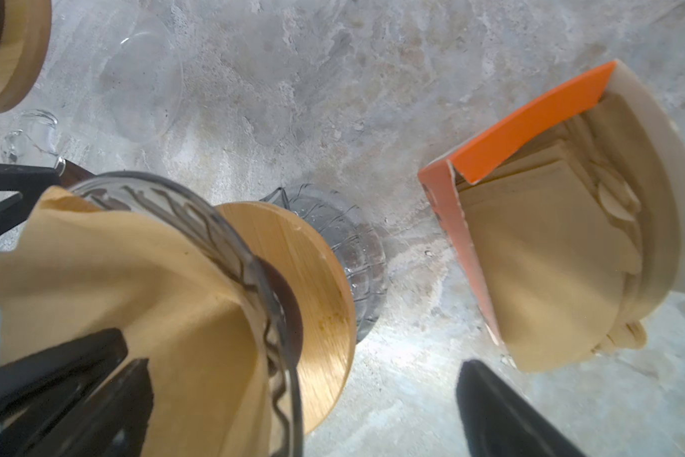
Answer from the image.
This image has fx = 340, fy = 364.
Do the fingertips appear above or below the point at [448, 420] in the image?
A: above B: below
A: above
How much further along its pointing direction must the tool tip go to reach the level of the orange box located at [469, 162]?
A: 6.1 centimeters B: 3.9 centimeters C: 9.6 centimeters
B: 3.9 centimeters
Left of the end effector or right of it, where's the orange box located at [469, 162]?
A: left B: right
B: right
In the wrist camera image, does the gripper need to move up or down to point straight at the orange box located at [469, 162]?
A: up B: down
A: up
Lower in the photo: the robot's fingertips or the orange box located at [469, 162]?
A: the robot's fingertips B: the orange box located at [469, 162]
A: the robot's fingertips
